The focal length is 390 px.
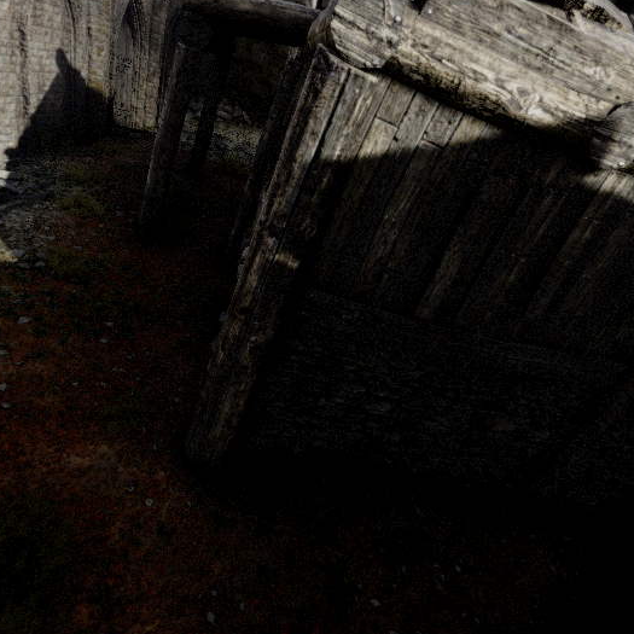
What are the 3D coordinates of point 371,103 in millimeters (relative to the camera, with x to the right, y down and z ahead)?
(465, -1852, 3281)

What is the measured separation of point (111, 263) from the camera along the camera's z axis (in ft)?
24.6

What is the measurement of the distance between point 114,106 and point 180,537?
52.6 ft

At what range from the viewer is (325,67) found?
9.72 ft

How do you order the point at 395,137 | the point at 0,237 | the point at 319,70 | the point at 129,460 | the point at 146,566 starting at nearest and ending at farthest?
the point at 319,70 → the point at 395,137 → the point at 146,566 → the point at 129,460 → the point at 0,237

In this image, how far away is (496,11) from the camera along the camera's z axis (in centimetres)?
298

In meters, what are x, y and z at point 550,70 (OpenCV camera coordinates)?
(1.96, -2.08, 3.20)

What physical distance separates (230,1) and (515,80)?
5578mm

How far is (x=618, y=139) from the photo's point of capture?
3.45m

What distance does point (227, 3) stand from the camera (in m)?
6.34

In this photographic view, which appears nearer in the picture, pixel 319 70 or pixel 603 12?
pixel 319 70

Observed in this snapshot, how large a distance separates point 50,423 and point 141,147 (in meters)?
11.0

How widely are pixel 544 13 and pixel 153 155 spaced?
692 cm

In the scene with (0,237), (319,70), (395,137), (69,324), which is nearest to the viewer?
(319,70)

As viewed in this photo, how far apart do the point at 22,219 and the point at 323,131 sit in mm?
7522

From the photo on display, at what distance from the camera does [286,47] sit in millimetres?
20939

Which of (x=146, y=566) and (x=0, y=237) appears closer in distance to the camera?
(x=146, y=566)

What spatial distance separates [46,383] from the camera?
5179 millimetres

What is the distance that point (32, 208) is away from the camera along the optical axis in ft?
26.3

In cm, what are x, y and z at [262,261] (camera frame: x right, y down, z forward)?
(-52, -53, 361)

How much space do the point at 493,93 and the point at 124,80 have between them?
15751 millimetres

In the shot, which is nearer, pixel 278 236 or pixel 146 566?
pixel 278 236

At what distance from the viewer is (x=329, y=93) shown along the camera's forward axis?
2.99 metres
